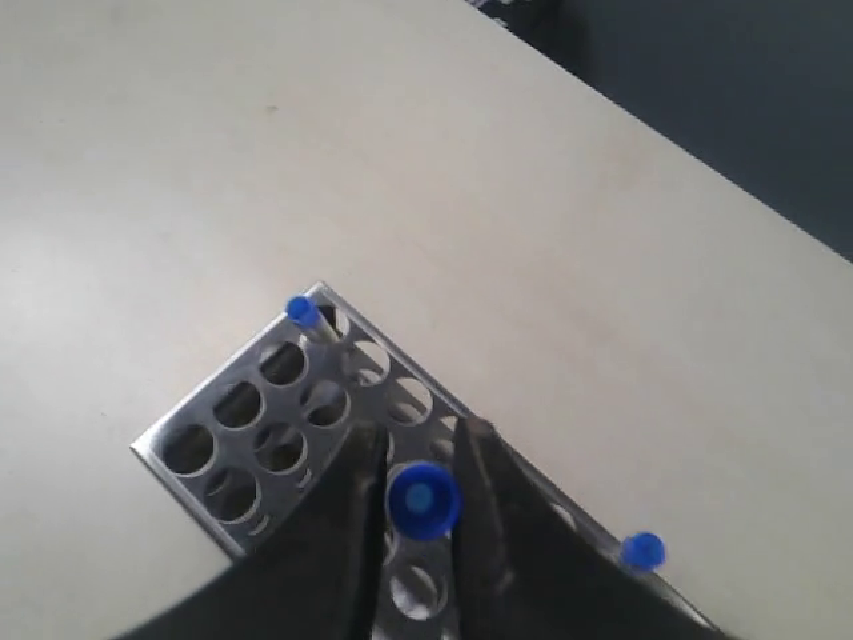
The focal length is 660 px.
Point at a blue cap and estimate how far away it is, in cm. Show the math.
Location: (424, 500)
Opposite edges: (424, 463), (424, 540)
Size in pixels = 540 − 463 = 77 px
Actual size ≈ 1.2 cm
Distance = focal length × actual size / size in pixels = 660 × 1.2 / 77 = 10.3 cm
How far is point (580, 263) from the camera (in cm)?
43.2
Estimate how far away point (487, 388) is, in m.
0.387
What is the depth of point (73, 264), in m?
0.404
